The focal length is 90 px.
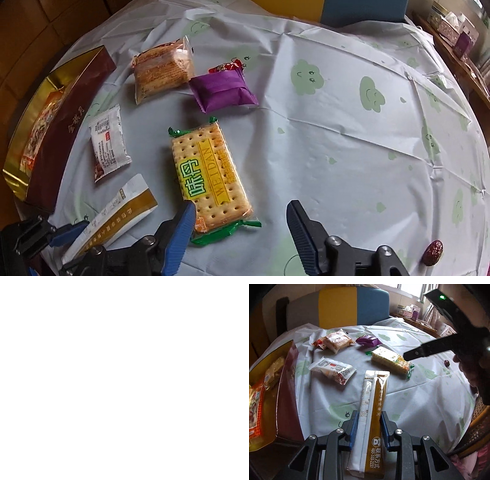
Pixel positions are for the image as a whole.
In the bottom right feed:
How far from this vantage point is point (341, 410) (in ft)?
0.415

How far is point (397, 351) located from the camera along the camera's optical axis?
258 millimetres

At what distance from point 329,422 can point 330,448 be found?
2.53 inches

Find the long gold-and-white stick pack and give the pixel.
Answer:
(372, 419)

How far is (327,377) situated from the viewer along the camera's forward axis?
0.155m

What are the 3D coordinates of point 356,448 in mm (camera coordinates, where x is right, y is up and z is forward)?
(-15, -67, 90)

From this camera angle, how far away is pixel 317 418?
0.372 ft

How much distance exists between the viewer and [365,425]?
0.350 ft

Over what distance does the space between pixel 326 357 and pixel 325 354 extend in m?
0.018

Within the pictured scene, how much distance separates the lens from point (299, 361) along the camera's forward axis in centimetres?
18.4

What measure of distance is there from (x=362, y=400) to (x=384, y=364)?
0.106 metres

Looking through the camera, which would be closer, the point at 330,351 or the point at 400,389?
the point at 400,389

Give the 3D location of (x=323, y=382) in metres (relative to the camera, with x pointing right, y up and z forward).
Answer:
(-0.080, 0.013, 0.152)

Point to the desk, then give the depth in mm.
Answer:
(415, 404), 144 mm

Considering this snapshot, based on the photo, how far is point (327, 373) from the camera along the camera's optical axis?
0.495ft

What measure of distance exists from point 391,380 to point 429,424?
0.107 meters

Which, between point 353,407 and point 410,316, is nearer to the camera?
point 353,407

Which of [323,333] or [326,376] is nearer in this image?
[326,376]

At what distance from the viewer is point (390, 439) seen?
7.1cm
